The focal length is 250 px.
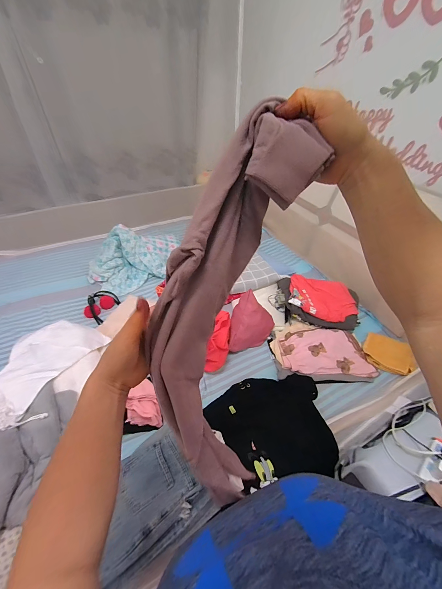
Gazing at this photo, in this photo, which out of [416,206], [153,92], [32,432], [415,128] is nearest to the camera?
[416,206]

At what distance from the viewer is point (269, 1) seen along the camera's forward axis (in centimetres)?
139.8

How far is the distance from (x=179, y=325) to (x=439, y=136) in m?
1.405

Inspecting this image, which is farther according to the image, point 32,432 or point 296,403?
point 296,403

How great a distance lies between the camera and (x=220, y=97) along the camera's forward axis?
2228mm

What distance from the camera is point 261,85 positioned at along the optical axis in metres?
1.654

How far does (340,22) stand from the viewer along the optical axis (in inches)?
48.96

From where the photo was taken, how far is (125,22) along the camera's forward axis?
66.15 inches

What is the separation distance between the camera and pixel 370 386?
1.057m

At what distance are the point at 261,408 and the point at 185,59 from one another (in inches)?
94.48

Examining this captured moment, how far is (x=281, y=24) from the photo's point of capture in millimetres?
1425

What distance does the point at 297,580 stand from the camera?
0.676 ft

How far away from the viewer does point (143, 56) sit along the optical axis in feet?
5.996

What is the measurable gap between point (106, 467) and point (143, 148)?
2.427 meters

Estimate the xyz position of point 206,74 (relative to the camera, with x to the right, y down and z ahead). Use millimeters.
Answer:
(-120, -1775, 2045)

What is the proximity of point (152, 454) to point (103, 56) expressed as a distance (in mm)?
2411

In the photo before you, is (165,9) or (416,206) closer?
(416,206)

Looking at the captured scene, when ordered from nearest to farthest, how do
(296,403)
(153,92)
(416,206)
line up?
(416,206) < (296,403) < (153,92)

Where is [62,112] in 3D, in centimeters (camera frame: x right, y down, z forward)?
(-109.8, -126.6, 176.1)

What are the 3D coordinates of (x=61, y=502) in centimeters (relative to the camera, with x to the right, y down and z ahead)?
(-15.5, 20.2, 24.6)

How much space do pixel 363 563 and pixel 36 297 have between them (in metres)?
1.644

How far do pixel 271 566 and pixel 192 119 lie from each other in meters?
2.606
